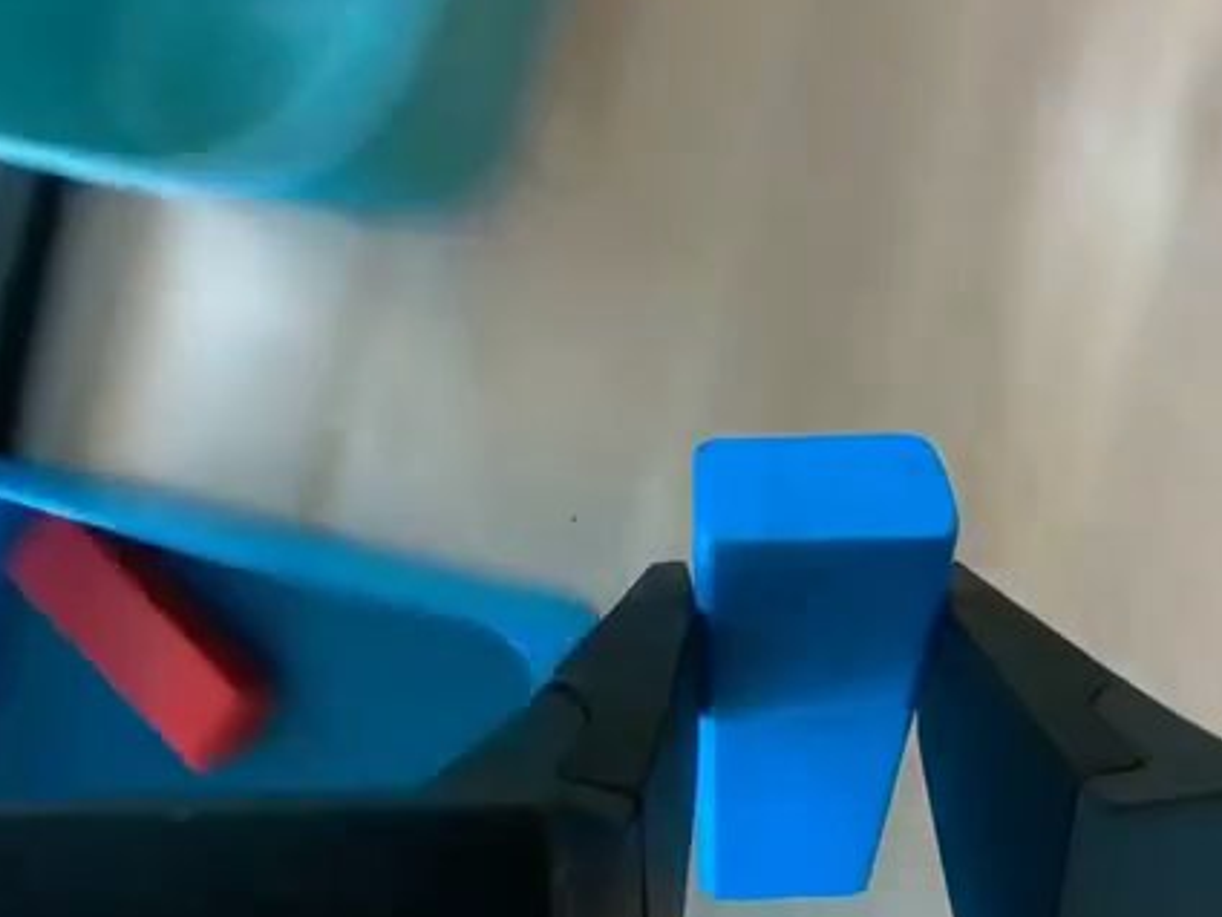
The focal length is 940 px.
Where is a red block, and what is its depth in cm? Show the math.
Position in the image: (136, 641)
Endpoints: (37, 523), (247, 741)
Span in the image = sqrt((247 - 37)^2 + (741 - 523)^2) = 303 px
Physical span: about 7.8 cm
Distance = focal length * physical span / span in the image = 940 * 7.8 / 303 = 24.2 cm
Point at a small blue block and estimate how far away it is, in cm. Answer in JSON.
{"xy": [822, 546], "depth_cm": 8.4}
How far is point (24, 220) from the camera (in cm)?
24.2
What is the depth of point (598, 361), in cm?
22.7
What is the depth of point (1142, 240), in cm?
20.3
